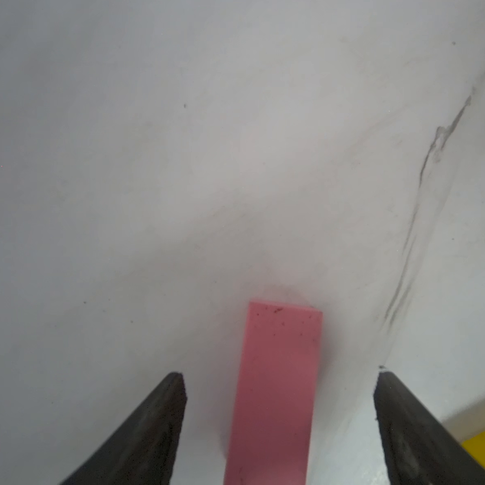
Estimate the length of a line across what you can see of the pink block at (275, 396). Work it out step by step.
Physical size ≈ 2.8 cm
Opposite edges: (236, 392), (313, 400)
Size in pixels = sqrt((313 - 236)^2 + (400 - 392)^2) = 77 px
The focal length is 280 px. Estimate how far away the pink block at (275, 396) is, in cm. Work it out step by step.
Distance = focal length * physical size / size in pixels = 280 * 2.8 / 77 = 10.2 cm
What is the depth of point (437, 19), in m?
0.144
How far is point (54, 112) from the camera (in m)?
0.120
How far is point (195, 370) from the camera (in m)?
0.111
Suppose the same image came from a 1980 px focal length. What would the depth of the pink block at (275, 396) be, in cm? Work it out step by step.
Distance = focal length * physical size / size in pixels = 1980 * 2.8 / 77 = 72.0 cm
